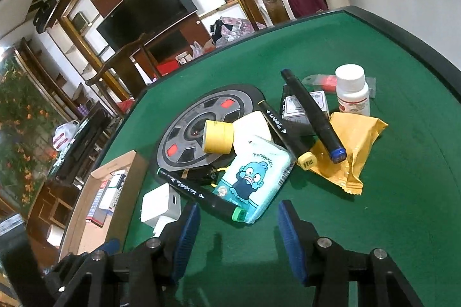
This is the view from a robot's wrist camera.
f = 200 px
Q1. Am I right that the yellow tape roll at x=218, y=133 is wider than 2.6 in? True or false?
A1. false

Q2. Which is at less depth: the blue cartoon pack at x=255, y=175 or the white bottle at x=351, y=84?
A2. the white bottle

Q3. depth of the yellow tape roll at x=218, y=133
Give it in inches. Round it.
A3. 9 in

Q4. What's the as-the-crow-flies distance from the yellow tape roll at x=218, y=133 to the yellow pouch at x=357, y=130? Give it in inches. Round it.
A4. 6 in

